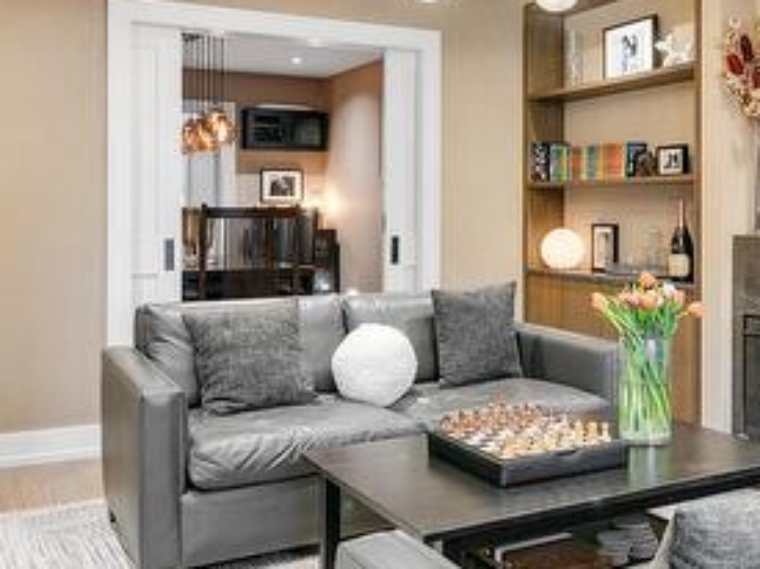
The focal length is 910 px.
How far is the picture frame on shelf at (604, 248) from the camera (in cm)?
554.3
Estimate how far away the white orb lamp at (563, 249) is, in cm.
563.3
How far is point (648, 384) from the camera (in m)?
2.779
